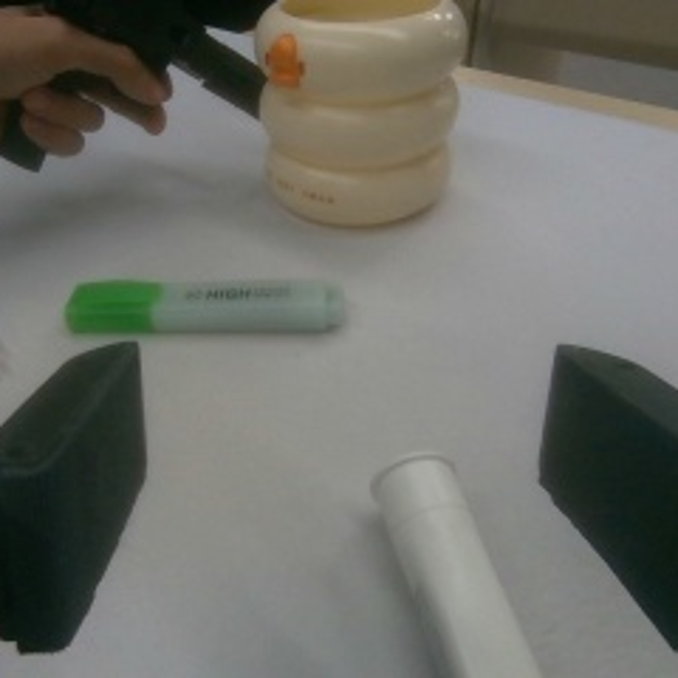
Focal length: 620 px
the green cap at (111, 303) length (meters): 0.039
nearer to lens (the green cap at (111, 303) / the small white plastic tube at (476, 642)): small white plastic tube
